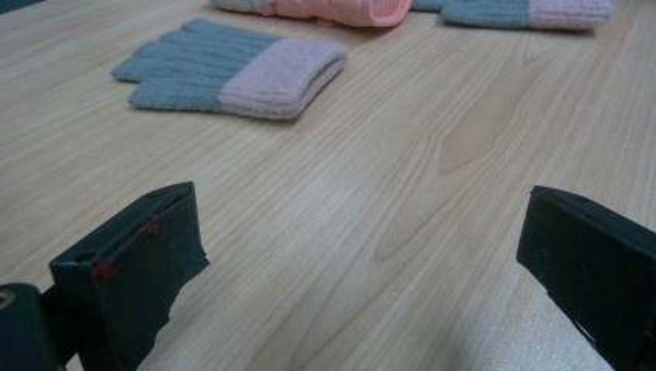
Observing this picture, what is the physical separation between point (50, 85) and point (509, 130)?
0.310 m

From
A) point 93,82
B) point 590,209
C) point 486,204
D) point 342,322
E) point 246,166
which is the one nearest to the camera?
point 590,209

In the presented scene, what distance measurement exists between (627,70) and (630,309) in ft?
0.752

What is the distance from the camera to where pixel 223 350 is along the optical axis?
113 mm

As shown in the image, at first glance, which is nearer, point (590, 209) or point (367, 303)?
point (590, 209)

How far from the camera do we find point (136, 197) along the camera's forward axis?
0.163 m

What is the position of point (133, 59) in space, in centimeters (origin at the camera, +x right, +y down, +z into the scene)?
(-14.2, -9.3, 24.4)

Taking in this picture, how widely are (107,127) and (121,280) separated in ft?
0.584

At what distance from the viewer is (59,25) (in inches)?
12.67

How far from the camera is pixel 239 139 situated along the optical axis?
18.8 centimetres

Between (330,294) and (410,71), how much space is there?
6.57 inches

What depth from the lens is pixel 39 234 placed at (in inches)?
5.92

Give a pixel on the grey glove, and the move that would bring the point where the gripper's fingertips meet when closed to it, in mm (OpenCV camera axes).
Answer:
(234, 70), offset (-71, -83, 105)

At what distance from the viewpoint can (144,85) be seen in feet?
0.717

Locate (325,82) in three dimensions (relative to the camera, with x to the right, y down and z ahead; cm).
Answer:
(-0.2, -6.6, 21.4)

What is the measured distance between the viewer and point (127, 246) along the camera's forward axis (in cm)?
6.5

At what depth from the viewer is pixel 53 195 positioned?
166 millimetres

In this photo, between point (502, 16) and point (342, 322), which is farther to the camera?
point (502, 16)
